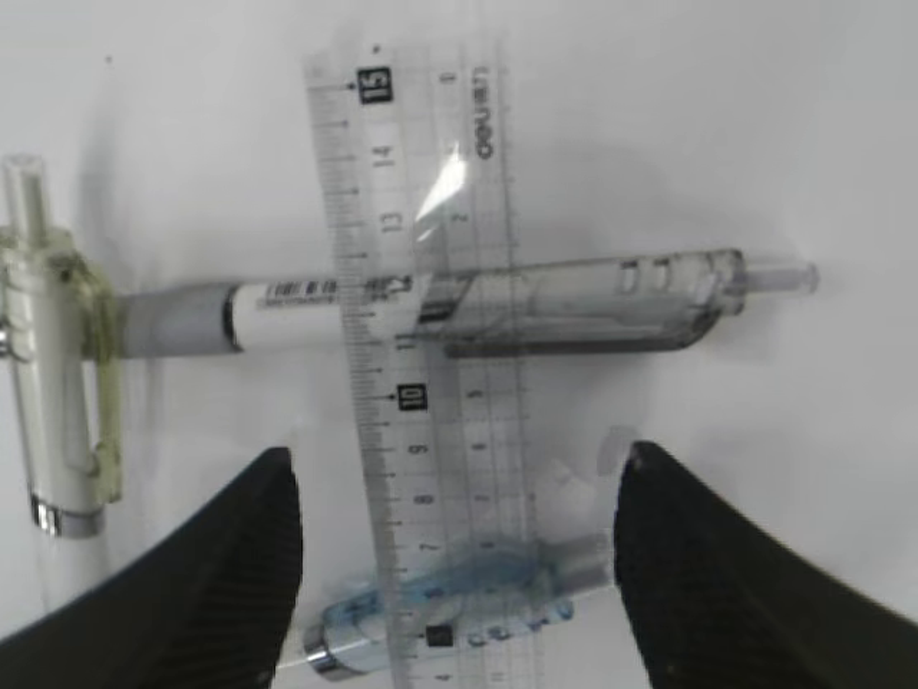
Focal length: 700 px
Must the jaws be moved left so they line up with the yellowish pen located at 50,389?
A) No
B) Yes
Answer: B)
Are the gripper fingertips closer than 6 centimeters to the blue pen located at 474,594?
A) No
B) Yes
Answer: B)
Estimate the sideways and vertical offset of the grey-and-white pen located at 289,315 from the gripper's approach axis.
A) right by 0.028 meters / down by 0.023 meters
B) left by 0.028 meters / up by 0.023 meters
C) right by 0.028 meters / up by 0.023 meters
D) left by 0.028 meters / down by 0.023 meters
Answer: B)
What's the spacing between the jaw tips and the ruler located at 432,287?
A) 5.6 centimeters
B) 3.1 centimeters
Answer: B)
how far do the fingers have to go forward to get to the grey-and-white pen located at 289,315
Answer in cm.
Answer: 1.2 centimeters
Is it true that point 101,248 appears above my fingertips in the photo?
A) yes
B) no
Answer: A)
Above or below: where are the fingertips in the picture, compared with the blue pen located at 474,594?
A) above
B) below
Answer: A)
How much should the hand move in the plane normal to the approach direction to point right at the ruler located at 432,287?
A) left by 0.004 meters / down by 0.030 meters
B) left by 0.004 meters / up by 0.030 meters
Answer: B)
